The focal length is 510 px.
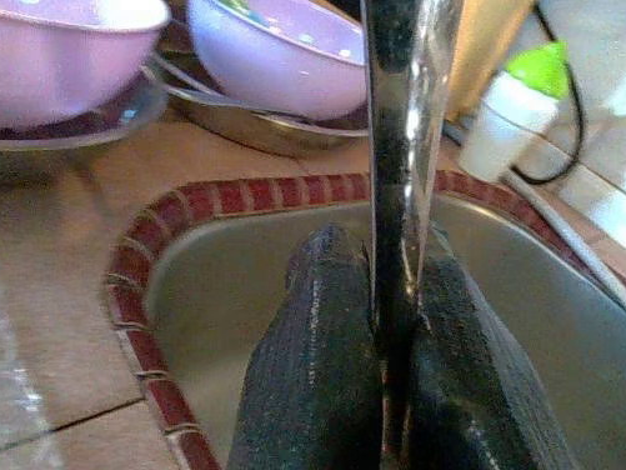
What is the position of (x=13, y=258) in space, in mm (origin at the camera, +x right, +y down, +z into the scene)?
(-102, 8, 173)

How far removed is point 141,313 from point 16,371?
44 millimetres

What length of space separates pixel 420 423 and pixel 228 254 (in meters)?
0.214

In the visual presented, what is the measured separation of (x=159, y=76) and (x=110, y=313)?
16.0cm

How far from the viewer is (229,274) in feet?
0.911

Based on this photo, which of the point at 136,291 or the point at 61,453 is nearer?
the point at 61,453

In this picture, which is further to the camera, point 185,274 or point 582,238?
point 582,238

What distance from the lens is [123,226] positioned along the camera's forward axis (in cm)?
20.6

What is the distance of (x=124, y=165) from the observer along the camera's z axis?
9.32 inches

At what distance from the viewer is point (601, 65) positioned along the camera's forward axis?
41.5cm

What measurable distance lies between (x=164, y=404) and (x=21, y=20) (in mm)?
128

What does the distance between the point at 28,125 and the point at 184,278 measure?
92 mm

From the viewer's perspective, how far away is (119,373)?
6.13 inches

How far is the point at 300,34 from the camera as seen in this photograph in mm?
369

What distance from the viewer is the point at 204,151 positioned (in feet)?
0.900

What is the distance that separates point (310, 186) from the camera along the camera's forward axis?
299 mm

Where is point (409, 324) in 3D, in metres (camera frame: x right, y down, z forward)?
(0.013, 0.012, 0.069)

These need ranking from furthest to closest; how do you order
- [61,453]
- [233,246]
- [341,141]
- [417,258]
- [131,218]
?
[341,141] > [233,246] > [131,218] > [61,453] > [417,258]

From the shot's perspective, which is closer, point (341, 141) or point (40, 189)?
point (40, 189)

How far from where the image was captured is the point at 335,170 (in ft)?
1.049

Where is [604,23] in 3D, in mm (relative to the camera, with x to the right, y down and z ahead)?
(249, -181, 409)

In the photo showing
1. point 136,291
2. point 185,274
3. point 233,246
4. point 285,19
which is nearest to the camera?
point 136,291

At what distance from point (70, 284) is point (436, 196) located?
0.282m
